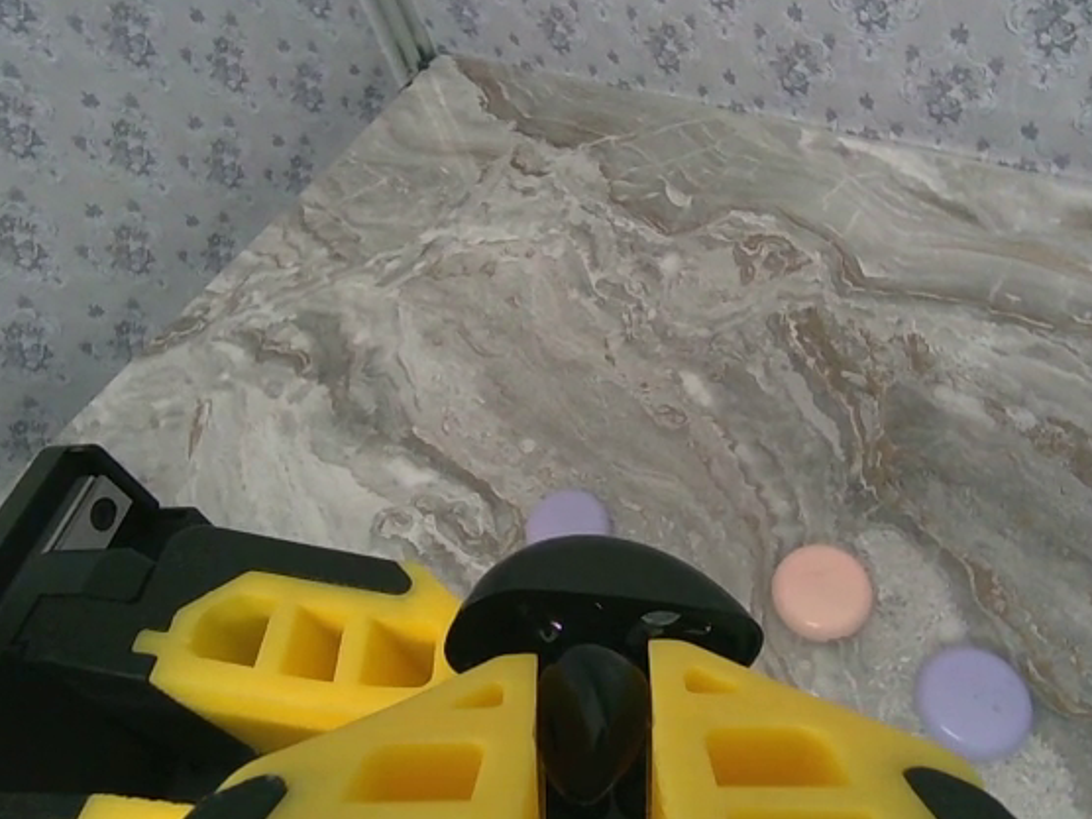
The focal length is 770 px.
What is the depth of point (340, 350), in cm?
58.3
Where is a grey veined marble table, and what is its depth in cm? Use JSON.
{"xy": [601, 262], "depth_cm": 57.5}
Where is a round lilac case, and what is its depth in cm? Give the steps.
Location: (568, 513)
Edge pixels: (527, 519), (605, 510)
Apparent size = √((605 - 527)² + (519 - 510)²) = 79 px
Real size ≈ 4.6 cm
Depth = focal length × real size / apparent size = 770 × 4.6 / 79 = 44.8 cm
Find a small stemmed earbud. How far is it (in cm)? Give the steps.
Location: (592, 737)
Edge pixels: (594, 645), (594, 804)
Apparent size = 804 - 645 = 159 px
Real size ≈ 1.7 cm
Depth = focal length × real size / apparent size = 770 × 1.7 / 159 = 8.2 cm
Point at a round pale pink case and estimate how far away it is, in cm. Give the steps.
Location: (821, 592)
Edge pixels: (772, 593), (873, 593)
Apparent size = 873 - 772 = 101 px
Real size ≈ 4.9 cm
Depth = focal length × real size / apparent size = 770 × 4.9 / 101 = 37.4 cm
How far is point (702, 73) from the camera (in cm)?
65.1
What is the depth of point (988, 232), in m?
0.51
